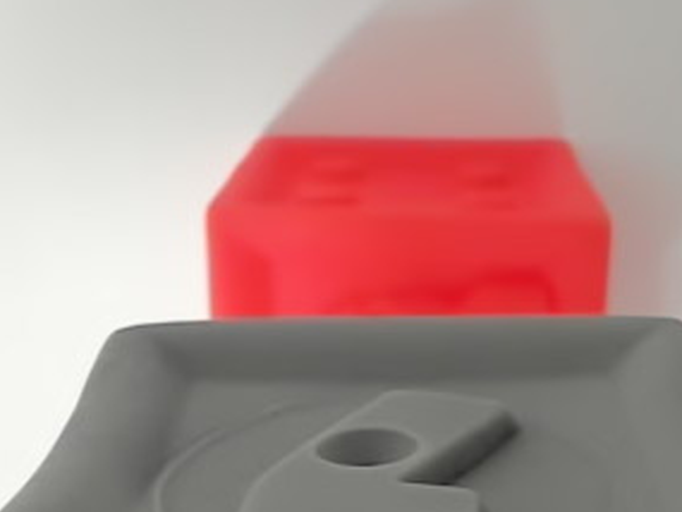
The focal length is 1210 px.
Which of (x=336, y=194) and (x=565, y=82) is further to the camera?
(x=565, y=82)

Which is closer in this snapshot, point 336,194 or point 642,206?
point 336,194

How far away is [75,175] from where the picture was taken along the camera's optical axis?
21.7 cm

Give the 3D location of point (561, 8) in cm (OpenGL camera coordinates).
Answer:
(3.7, 4.1, -20.2)

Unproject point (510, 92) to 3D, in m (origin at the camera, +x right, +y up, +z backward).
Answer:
(0.029, 0.028, -0.207)

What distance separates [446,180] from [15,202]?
8.1cm

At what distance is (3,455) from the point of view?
23.3 centimetres

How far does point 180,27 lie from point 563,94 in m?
0.066

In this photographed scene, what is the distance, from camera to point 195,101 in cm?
21.2

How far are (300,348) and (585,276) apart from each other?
0.066m

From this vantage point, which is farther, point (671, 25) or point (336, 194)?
point (671, 25)

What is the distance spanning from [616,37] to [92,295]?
4.07 inches

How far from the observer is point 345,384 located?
0.343 feet

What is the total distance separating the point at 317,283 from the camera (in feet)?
0.539

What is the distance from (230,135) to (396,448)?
0.129 m

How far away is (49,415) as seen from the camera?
0.230 m

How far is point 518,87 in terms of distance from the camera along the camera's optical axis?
0.207m

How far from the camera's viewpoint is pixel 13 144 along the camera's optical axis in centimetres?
21.6

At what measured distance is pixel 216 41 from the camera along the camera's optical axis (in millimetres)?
209

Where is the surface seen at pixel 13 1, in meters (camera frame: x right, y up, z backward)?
(-0.055, 0.043, -0.209)
